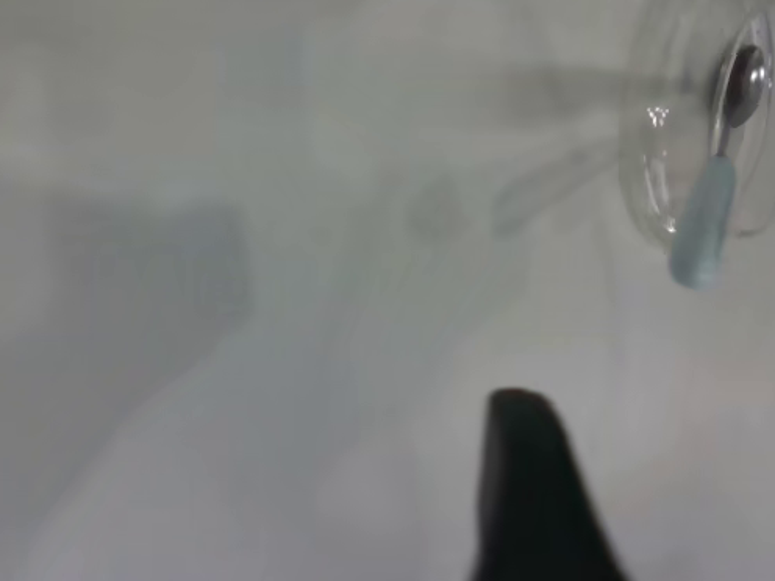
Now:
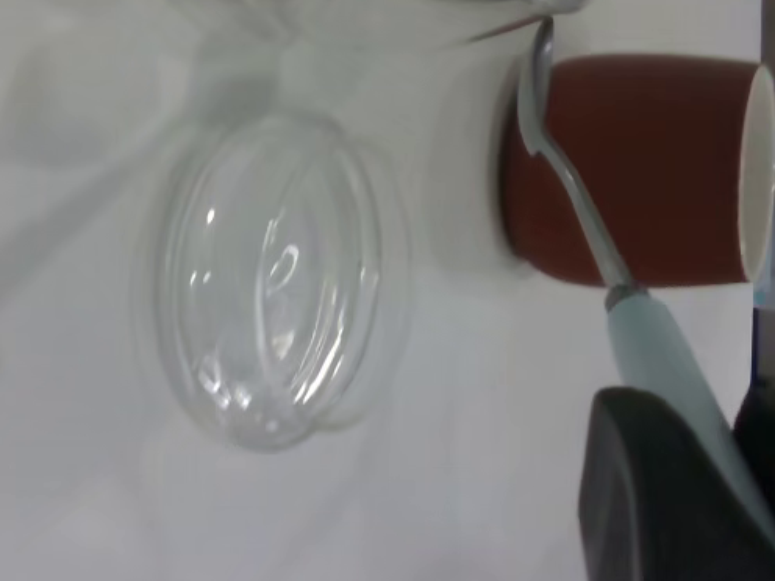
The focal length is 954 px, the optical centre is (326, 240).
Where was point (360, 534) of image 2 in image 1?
[683, 375]
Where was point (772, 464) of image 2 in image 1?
on the gripper
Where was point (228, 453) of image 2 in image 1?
[630, 235]
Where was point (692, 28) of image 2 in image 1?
out of view
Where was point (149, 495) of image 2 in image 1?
[582, 232]
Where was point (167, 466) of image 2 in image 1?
[597, 217]
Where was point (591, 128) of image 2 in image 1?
out of view
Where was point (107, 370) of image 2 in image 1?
[588, 114]
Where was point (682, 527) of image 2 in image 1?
on the gripper
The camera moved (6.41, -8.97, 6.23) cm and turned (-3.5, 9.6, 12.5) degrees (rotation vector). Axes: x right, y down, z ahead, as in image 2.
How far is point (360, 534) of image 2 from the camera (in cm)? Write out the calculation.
In image 1: (683, 375)
Lens distortion: small
Without the rotation = (683, 375) rotated by (3.5, -9.6, -12.5) degrees = (523, 252)
Parallax in y = 252 - 534 = -282 px
Pixels from centre = 252 - 240 = 12 px
Depth = (focal length * move down - pixels from centre * move ahead) / parallax = (954 * (-8.97) - 12 * 6.23) / (-282) = (-8557.38 - 74.76) / (-282) = -8632.14 / (-282) = 30.6 cm
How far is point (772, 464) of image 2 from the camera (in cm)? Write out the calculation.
In image 1: it moves with the camera, so can't triangulate
Depth by eye: about 11.4 cm
